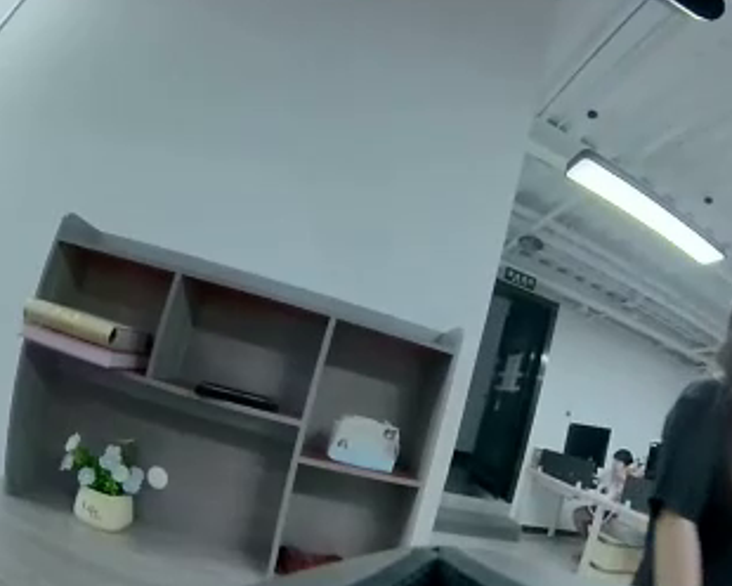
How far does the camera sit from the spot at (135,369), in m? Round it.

0.67m

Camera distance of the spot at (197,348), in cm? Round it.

75cm

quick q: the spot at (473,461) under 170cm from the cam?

no

